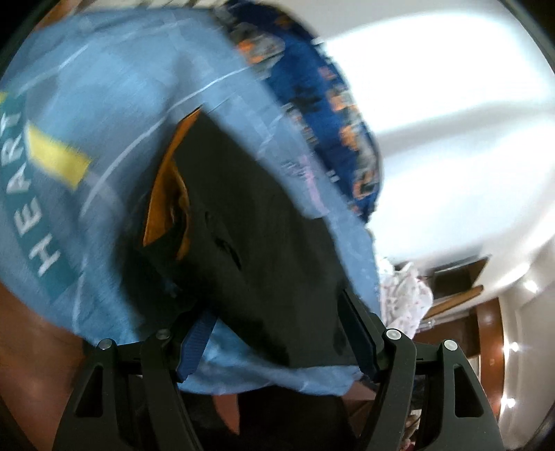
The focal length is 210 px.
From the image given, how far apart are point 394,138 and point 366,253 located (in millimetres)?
445

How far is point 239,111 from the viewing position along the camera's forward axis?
260mm

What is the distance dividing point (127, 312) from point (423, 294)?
1612mm

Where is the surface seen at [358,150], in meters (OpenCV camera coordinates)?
(0.221, -0.231, 0.523)

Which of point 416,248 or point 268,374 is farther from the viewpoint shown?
point 416,248

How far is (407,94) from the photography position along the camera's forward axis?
48.2cm

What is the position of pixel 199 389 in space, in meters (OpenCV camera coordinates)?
(-0.056, 0.110, 0.115)

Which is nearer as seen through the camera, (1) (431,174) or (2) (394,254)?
(1) (431,174)

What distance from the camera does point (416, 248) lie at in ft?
3.964

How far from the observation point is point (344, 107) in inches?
17.94

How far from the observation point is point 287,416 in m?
0.238

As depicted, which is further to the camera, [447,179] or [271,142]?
[447,179]

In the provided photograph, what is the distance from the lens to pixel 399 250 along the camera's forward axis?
1.245 m

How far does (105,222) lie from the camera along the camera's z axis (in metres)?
0.086

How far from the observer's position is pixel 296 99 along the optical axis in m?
0.391

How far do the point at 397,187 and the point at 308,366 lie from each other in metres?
0.861

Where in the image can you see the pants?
[243,226]

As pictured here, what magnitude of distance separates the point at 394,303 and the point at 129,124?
1467mm

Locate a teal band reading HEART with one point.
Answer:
(24, 208)
